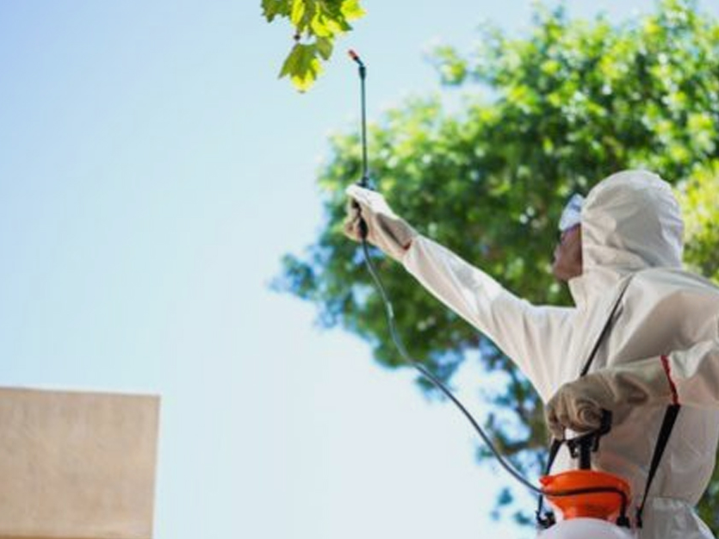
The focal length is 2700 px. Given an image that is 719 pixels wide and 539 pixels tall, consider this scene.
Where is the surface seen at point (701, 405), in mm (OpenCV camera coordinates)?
(633, 251, 4996)

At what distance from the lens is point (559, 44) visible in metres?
24.3

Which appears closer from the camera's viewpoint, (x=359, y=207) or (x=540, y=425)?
(x=359, y=207)

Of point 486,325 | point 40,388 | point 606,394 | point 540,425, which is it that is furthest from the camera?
point 540,425

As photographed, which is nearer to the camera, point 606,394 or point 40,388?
point 606,394

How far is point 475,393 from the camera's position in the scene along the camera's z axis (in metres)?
24.3

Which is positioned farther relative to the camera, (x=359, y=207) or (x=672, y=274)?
(x=359, y=207)

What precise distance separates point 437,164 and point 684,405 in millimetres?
18855

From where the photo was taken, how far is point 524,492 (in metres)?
23.3

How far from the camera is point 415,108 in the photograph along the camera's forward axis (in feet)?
84.9

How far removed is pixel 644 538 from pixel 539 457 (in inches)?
713

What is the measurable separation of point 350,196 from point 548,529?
1.86 metres

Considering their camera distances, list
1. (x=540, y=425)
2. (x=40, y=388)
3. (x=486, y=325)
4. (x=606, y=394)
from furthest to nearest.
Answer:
1. (x=540, y=425)
2. (x=40, y=388)
3. (x=486, y=325)
4. (x=606, y=394)

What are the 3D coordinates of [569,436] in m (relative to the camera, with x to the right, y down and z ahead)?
(0.40, 0.32, 5.18)

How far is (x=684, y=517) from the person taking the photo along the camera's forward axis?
197 inches

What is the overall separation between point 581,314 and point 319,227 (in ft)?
65.2

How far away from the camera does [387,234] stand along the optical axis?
6396mm

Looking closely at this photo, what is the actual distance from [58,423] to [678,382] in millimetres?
3167

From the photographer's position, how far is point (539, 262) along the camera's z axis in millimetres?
22319

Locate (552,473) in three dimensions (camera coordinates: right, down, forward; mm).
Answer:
(374, 395, 5236)

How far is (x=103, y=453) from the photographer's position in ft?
25.0

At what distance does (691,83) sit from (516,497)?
3.92 metres

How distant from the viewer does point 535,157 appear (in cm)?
2296
